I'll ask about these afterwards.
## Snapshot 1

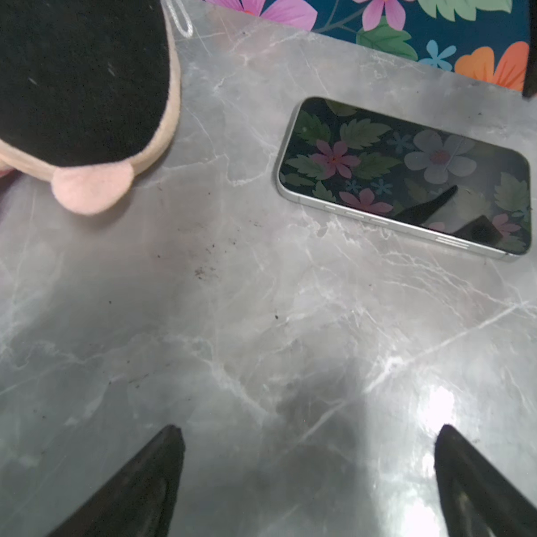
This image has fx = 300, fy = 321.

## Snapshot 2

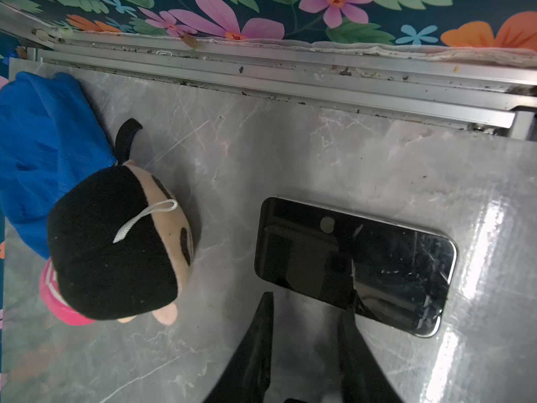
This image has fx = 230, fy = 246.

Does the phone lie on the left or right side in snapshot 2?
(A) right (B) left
A
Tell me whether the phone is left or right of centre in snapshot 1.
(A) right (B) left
A
